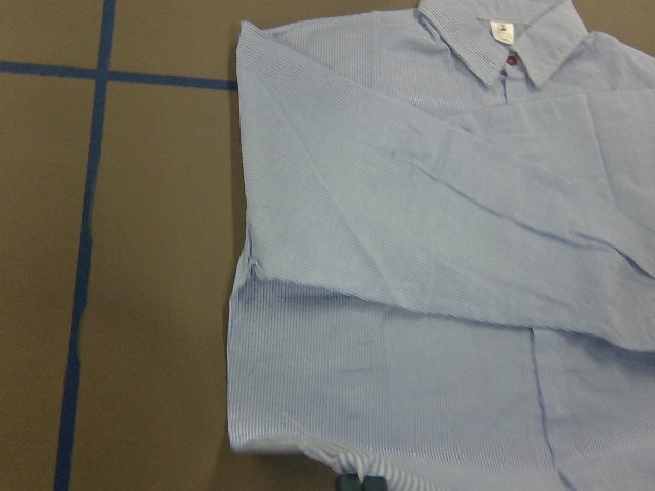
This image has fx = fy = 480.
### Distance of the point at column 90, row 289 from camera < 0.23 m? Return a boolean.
False

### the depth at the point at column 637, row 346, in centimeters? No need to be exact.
The depth is 44 cm.

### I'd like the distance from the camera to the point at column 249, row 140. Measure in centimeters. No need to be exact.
About 41 cm from the camera.

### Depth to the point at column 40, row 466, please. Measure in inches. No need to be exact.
Roughly 13 in.

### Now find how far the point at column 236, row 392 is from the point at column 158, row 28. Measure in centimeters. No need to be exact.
Around 33 cm.

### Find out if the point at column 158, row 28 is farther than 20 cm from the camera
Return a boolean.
True

